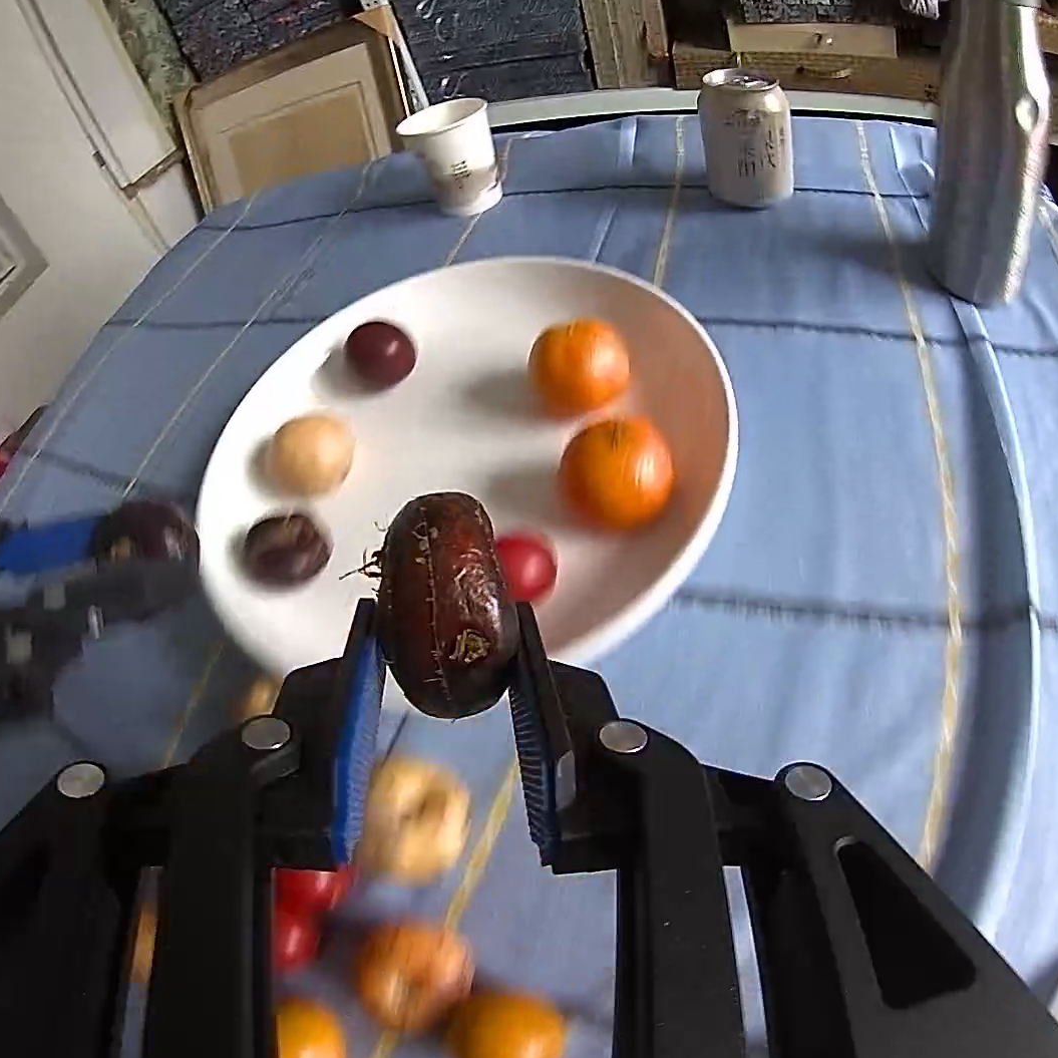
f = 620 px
If a divider were set up midway between the paper cup and the orange fruit at (619, 473), which compartment would the paper cup end up in, from the camera's view: left or right?
Left
Would `dist(the orange fruit at (619, 473)) < dist(the paper cup)` evaluate to true, with dist measured from the camera?
Yes
Starting above the orange fruit at (619, 473), does the gripper need to move right in the image to reach the paper cup?
No
